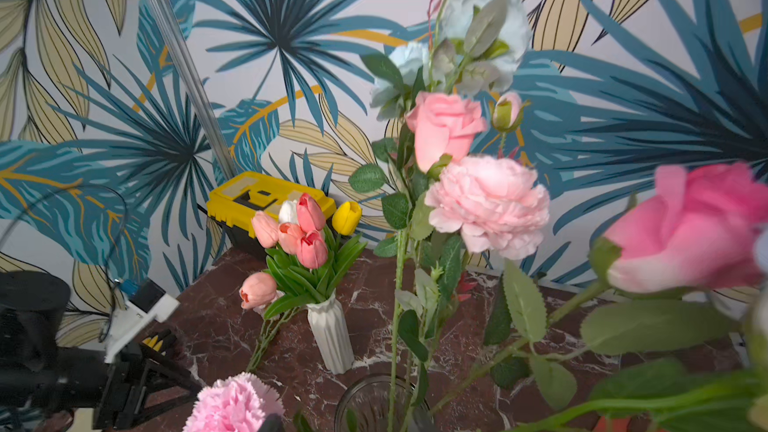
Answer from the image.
Operator: In photo terms, if a rope tied to the pink carnation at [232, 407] is pulled leftwards, does the pink carnation move toward the centre or away from the centre?
1: away from the centre
2: toward the centre
Robot: 1
Operator: Which side edge, right or left, would the pink carnation leave the frame through if it took the longest horizontal path out?
1: right
2: left
Robot: 1
